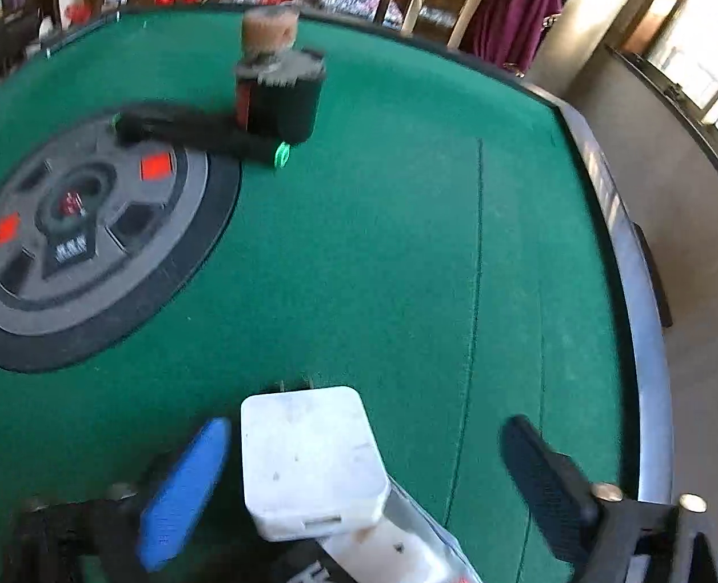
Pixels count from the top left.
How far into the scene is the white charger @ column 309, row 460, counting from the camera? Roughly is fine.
About 10 cm from the camera.

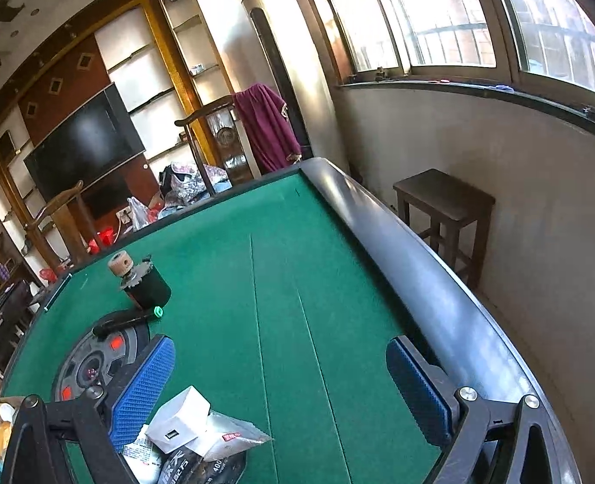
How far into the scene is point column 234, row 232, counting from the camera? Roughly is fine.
About 43 cm from the camera.

